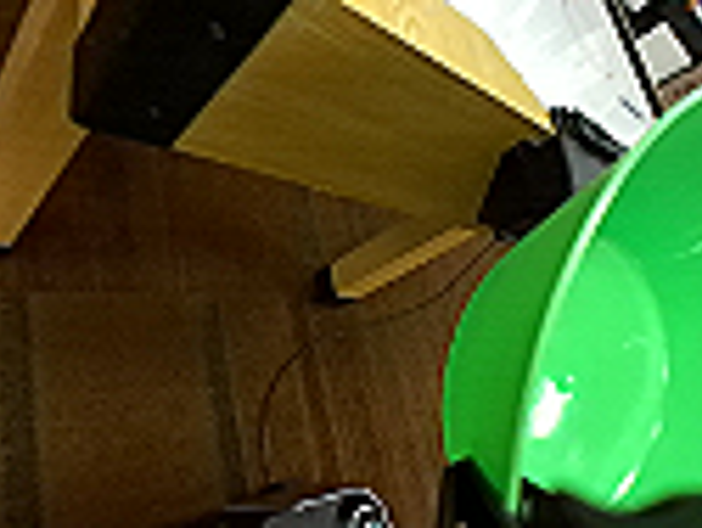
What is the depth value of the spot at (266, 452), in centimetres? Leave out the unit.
101.7
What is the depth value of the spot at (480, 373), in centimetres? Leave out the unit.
13.4
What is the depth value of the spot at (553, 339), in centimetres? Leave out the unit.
18.3
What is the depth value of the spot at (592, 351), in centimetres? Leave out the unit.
18.0
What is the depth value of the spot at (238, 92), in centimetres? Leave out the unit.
30.5
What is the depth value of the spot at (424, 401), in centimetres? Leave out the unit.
136.0
